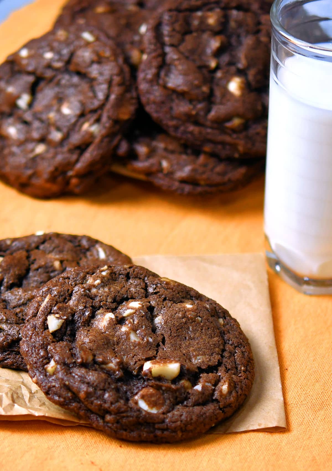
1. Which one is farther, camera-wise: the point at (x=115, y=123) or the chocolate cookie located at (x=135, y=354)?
It would be the point at (x=115, y=123).
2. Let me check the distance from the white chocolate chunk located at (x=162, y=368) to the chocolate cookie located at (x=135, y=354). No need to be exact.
It comes to 12 millimeters.
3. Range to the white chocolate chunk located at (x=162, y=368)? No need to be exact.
285 millimeters from the camera.
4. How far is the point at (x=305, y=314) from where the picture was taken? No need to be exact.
Looks like 346 millimeters.
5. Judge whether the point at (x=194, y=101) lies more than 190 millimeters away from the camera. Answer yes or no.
yes
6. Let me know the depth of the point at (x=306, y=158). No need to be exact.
The point at (x=306, y=158) sits about 309 millimeters away.
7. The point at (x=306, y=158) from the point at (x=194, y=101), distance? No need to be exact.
Close to 77 millimeters.
